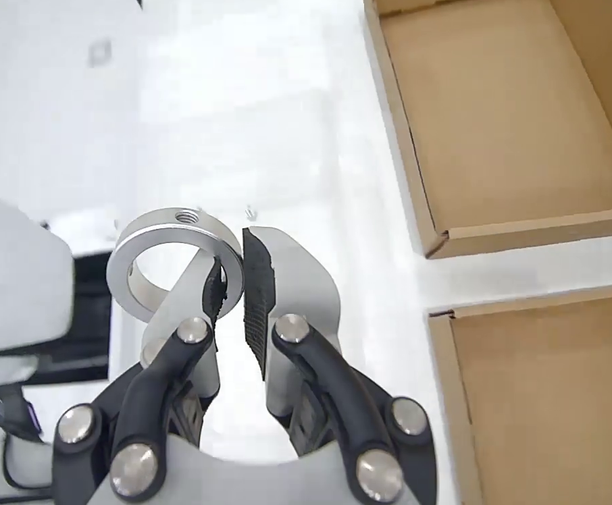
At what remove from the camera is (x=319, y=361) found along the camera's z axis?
0.080 meters

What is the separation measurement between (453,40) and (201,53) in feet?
1.034

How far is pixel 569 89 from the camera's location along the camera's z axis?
0.345 meters

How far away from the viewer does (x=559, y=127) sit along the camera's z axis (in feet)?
1.104

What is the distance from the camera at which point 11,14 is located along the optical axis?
5.405ft

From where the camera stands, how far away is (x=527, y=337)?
293mm

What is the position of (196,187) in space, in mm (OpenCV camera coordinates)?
(-133, -77, 370)

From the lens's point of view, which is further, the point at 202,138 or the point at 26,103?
the point at 26,103

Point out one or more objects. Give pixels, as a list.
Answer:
- silver metal collar ring (161,258)

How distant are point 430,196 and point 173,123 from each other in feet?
1.050

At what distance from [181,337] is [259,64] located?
1.361 ft

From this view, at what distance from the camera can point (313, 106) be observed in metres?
0.377

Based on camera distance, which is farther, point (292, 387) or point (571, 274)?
point (571, 274)

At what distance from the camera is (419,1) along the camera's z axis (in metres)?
0.380

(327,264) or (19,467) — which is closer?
(327,264)

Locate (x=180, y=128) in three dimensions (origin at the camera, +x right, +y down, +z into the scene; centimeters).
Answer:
(-16.4, -15.9, 39.6)

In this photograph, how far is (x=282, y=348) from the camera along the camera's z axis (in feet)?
0.275

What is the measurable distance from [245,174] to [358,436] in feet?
1.103
